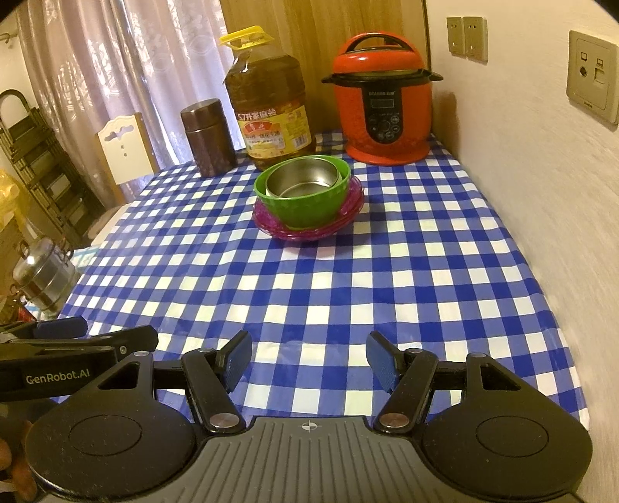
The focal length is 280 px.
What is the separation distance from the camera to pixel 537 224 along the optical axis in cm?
31.3

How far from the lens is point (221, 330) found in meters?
0.366

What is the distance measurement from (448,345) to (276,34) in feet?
2.497

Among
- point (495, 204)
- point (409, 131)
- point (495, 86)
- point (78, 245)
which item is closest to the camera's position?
point (495, 86)

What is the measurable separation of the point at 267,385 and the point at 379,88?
1.721 feet

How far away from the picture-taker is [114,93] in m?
1.301

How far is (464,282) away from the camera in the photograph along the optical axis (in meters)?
0.346

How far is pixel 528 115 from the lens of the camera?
27.5 centimetres

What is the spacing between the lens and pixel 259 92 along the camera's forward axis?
0.516 meters

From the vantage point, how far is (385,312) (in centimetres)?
34.0

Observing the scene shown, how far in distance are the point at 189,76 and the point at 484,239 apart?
1.711 metres

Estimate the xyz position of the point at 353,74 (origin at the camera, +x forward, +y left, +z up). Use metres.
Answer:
(0.481, -0.092, 0.385)

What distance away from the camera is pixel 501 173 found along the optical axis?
0.397m

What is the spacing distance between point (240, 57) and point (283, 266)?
46.8 cm

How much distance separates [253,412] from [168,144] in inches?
73.31

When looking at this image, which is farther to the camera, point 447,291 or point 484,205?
point 484,205

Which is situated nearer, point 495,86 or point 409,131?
point 495,86

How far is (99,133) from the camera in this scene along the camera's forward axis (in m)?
1.253

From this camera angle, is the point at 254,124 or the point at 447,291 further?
the point at 254,124

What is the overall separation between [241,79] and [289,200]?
0.342 metres

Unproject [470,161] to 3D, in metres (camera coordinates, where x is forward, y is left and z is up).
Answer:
(0.514, -0.343, 0.222)

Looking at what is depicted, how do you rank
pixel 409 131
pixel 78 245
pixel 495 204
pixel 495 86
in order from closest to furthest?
pixel 495 86 < pixel 495 204 < pixel 409 131 < pixel 78 245

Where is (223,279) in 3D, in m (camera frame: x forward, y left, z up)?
(0.434, 0.130, -0.020)
